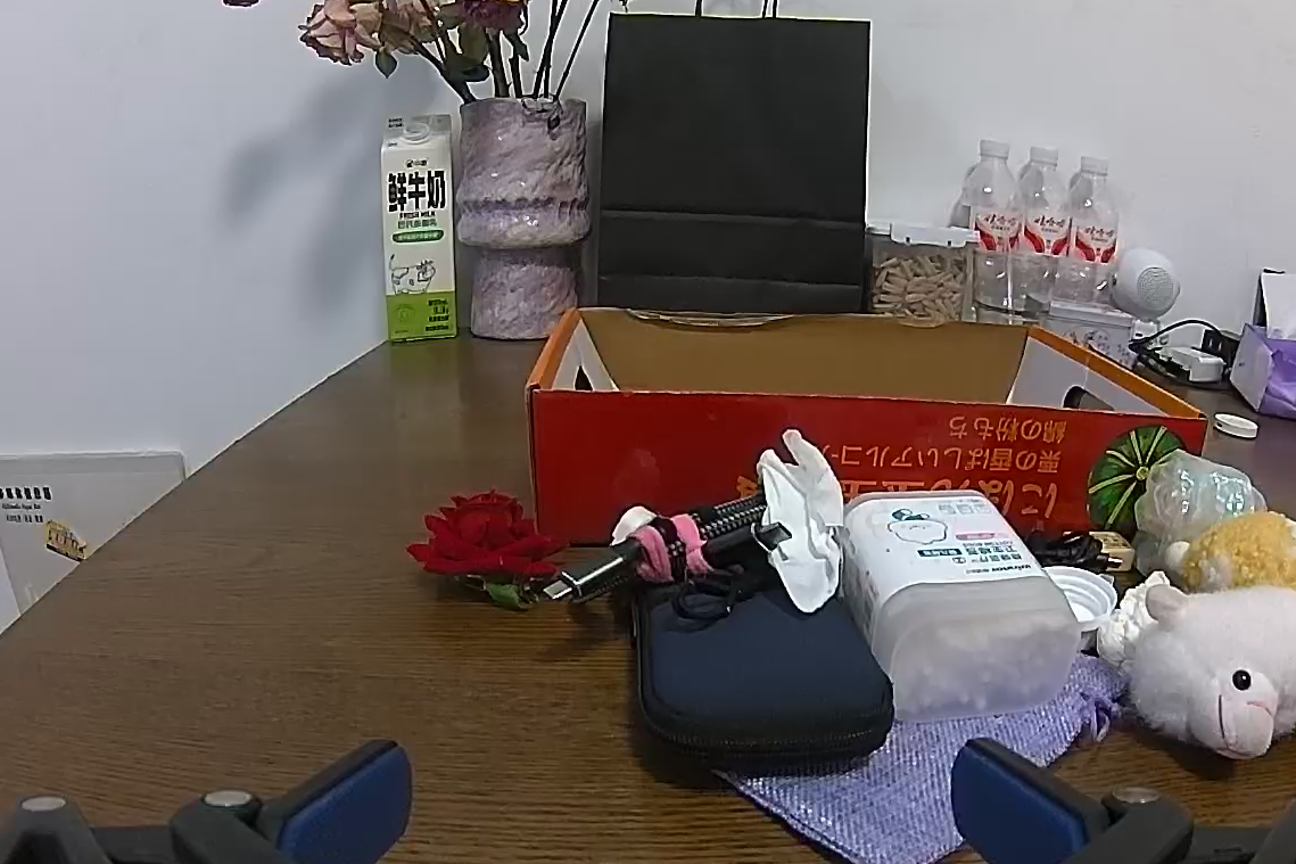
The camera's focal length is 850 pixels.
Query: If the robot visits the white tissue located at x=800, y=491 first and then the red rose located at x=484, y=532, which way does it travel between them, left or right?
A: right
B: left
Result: B
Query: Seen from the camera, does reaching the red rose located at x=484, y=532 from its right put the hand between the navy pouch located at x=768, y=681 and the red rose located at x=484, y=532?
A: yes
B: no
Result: A
